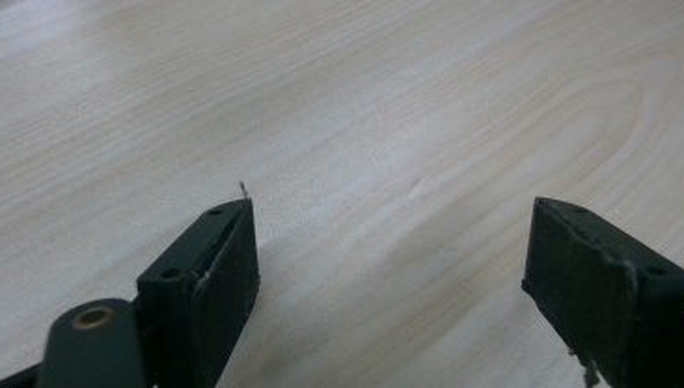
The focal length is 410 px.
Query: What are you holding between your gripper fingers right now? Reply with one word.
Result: Nothing
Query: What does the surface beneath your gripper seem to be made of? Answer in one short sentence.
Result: It looks like light wood or a wood-grain laminate.
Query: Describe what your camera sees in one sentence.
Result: Two black gripper fingers, spread apart with worn edges, are seen above an empty, pale surface with a wood grain pattern.
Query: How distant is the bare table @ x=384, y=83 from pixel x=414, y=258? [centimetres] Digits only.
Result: 6.3
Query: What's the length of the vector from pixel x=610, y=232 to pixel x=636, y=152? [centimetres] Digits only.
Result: 9.2
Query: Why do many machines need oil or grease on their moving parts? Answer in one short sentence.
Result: Lubrication reduces friction and wear between parts that rub together.
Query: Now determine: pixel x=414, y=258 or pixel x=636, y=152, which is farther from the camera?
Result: pixel x=636, y=152
